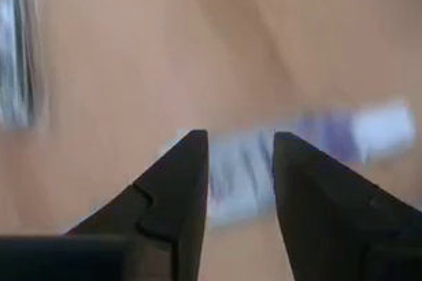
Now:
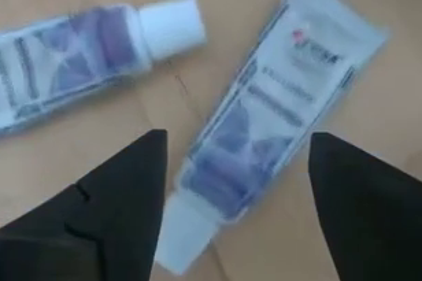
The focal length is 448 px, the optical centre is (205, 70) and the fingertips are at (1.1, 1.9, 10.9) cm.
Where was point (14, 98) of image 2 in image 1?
[257, 188]
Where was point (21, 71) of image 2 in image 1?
[263, 168]
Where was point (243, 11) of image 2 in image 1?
out of view
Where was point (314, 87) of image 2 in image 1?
out of view
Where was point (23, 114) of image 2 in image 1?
[263, 202]
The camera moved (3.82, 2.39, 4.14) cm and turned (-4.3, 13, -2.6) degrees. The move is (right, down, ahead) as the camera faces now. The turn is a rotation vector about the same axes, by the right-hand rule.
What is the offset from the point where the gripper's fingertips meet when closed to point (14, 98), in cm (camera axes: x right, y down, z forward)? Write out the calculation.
Same point in image 1: (257, 188)
Lens distortion: small
Corrected for the turn = (257, 188) rotated by (4.3, -13, 2.6) degrees = (150, 153)
Parallax in x = 150 - 14 = 136 px
Pixels from centre = 150 - 205 = -55 px
Depth = (focal length * move right - pixels from centre * move ahead) / parallax = (448 * 3.82 - (-55) * 4.14) / 136 = (1711.36 - (-227.7)) / 136 = 1939.06 / 136 = 14.3 cm
Right of the camera = (x - centre x) * depth / focal length = (14 - 205) * 14.3 / 448 = -6.1 cm
Down from the camera = (y - centre y) * depth / focal length = (98 - 70) * 14.3 / 448 = 0.9 cm
Offset = (right, down, depth) - fingertips = (-6.1, 0.9, 14.3) - (1.1, 1.9, 10.9) = (-7.2, -1.0, 3.4) cm
Would the fingertips close on that exact spot? no
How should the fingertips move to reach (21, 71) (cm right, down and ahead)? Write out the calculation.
Same point in image 1: (263, 168)
Lens distortion: small
Corrected for the turn = (263, 168) rotated by (4.3, -13, 2.6) degrees = (157, 133)
Parallax in x = 157 - 21 = 136 px
Pixels from centre = 157 - 205 = -48 px
Depth = (focal length * move right - pixels from centre * move ahead) / parallax = (448 * 3.82 - (-48) * 4.14) / 136 = (1711.36 - (-198.72)) / 136 = 1910.08 / 136 = 14.0 cm
Right of the camera = (x - centre x) * depth / focal length = (21 - 205) * 14.0 / 448 = -5.8 cm
Down from the camera = (y - centre y) * depth / focal length = (71 - 70) * 14.0 / 448 = 0.0 cm
Offset = (right, down, depth) - fingertips = (-5.8, 0.0, 14.0) - (1.1, 1.9, 10.9) = (-6.9, -1.9, 3.1) cm
Would the fingertips close on that exact spot? no
